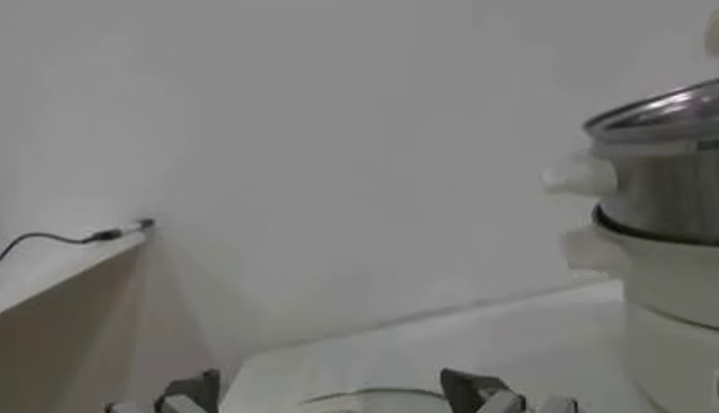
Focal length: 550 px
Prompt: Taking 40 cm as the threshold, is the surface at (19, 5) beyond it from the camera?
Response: yes

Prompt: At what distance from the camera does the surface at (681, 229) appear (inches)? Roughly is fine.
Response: ~14 in

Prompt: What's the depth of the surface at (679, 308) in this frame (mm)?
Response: ~369 mm

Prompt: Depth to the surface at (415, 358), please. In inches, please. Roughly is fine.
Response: ~24 in

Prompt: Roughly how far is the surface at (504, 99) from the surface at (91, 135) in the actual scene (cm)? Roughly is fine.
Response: ~54 cm

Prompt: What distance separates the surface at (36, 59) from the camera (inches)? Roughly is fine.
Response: ~28 in

